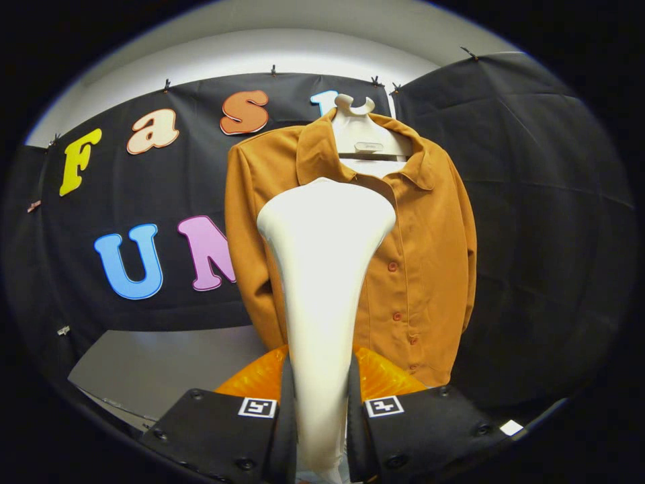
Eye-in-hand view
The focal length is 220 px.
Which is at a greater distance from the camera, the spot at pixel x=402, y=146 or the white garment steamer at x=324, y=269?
the spot at pixel x=402, y=146
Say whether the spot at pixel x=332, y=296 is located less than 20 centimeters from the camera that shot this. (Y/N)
Y
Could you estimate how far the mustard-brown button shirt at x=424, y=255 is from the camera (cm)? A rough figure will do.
Roughly 32 centimeters from the viewpoint.
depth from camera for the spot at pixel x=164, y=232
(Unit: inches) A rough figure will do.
Looks like 26 inches.
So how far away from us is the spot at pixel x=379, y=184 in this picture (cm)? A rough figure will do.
That's 29 centimeters.
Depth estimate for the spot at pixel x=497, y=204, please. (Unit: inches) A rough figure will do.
Somewhere near 23 inches.
